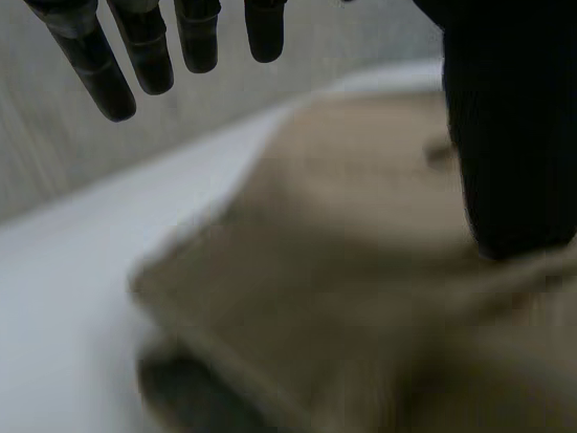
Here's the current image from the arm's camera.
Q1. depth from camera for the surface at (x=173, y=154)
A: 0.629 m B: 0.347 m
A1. A

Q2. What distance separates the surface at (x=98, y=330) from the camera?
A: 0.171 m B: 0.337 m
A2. B

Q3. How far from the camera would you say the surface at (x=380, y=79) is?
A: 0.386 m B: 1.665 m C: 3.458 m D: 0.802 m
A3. D

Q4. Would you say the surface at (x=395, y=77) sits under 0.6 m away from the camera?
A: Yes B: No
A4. B

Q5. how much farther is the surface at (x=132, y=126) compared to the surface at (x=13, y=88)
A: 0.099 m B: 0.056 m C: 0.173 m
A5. A

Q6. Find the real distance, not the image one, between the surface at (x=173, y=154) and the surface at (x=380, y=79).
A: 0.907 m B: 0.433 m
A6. B

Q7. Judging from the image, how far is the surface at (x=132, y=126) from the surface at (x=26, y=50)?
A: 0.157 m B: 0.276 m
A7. A

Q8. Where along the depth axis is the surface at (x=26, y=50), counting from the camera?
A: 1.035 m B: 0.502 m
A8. B

